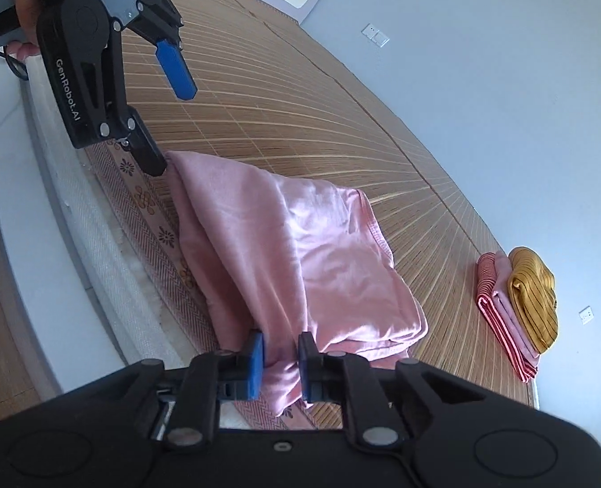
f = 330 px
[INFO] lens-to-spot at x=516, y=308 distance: 482 mm.
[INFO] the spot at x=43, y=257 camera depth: 138 mm.
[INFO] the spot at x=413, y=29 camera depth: 1598 mm.
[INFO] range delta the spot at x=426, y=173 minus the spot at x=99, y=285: 878 mm.
